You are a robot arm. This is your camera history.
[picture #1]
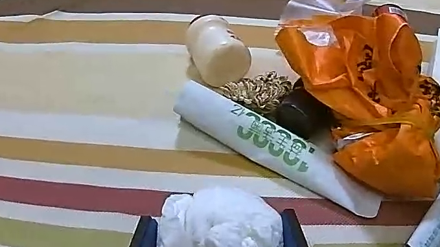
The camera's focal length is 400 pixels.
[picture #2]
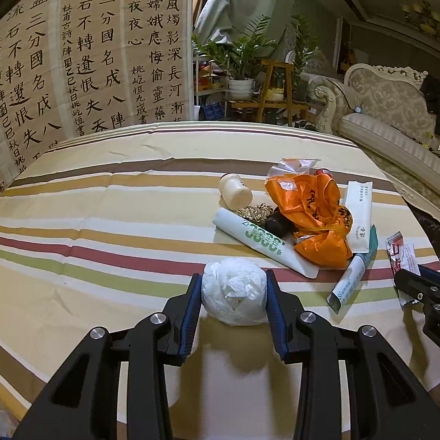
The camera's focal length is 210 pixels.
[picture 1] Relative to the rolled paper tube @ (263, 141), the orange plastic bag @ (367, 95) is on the right in the image.
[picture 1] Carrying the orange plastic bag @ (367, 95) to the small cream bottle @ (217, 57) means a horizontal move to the left in the frame.
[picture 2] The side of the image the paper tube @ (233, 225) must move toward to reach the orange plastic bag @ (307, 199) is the right.
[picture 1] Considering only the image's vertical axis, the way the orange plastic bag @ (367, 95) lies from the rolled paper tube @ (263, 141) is up.
